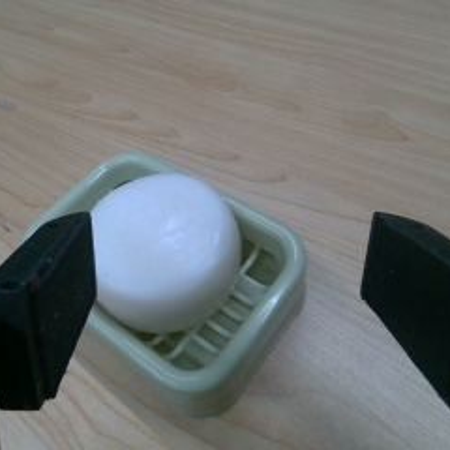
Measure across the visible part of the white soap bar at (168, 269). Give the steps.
True size ≈ 6.6 cm
Endpoints: (161, 174), (173, 331)
Size in the image = sqrt((173 - 161)^2 + (331 - 174)^2) = 157 px
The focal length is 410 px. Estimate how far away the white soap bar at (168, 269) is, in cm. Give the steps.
Depth = focal length * true size / size in the image = 410 * 6.6 / 157 = 17.2 cm
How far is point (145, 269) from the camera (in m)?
0.154
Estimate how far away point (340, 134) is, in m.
0.251
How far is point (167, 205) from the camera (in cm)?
16.8
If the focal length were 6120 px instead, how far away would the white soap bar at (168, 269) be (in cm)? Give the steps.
Depth = focal length * true size / size in the image = 6120 * 6.6 / 157 = 257.3 cm
